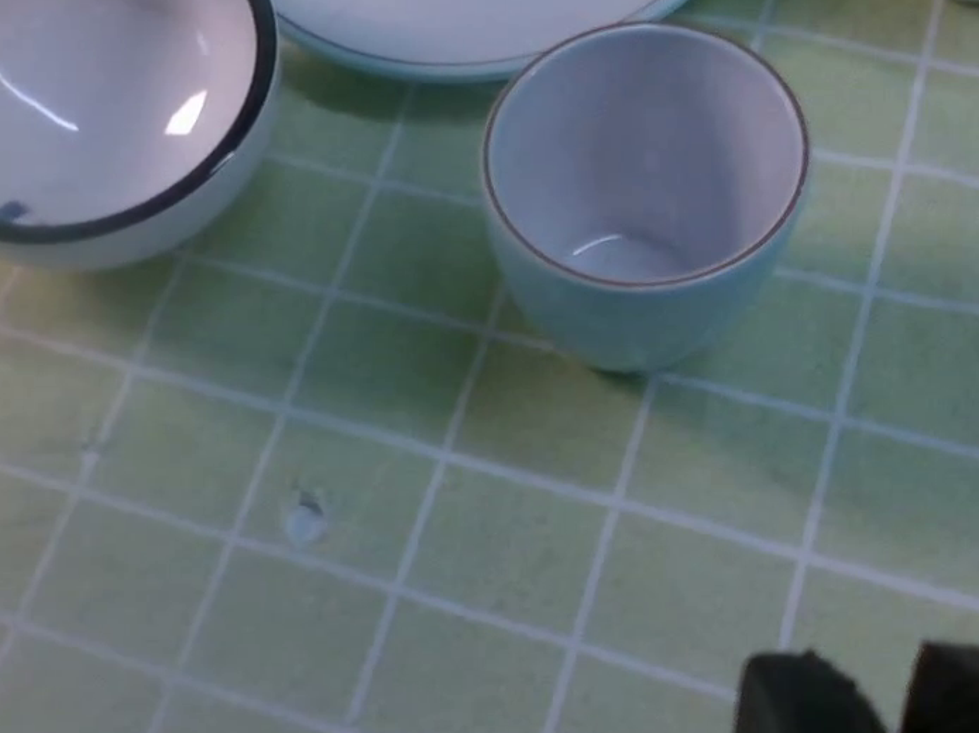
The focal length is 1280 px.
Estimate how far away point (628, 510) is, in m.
0.336
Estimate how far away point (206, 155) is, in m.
0.350
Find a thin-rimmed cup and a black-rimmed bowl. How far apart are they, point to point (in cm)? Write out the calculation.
Thin-rimmed cup: pixel (648, 192), depth ≈ 34.9 cm
Black-rimmed bowl: pixel (75, 92), depth ≈ 38.4 cm
Gap in the image plane ≈ 16.9 cm
Depth gap = 38.4 − 34.9 = 3.5 cm
Total distance = √(gap in the image plane² + depth gap²) = √(16.9² + 3.5²) = 17.3 cm
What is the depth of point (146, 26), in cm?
38.3
